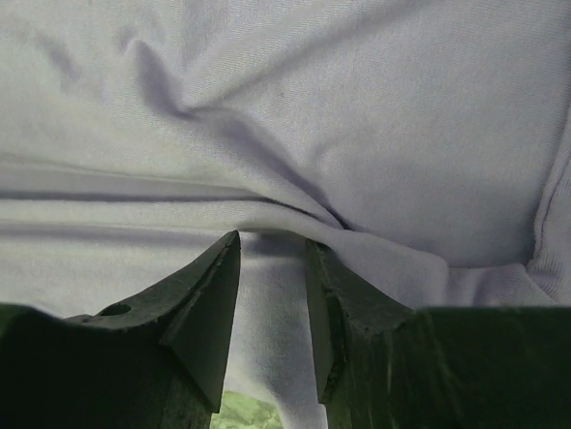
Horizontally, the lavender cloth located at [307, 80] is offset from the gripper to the right.
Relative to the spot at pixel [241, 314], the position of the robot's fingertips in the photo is higher.
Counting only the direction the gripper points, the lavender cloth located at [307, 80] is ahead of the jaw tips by 3.6 cm.
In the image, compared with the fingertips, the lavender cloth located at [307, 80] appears higher.
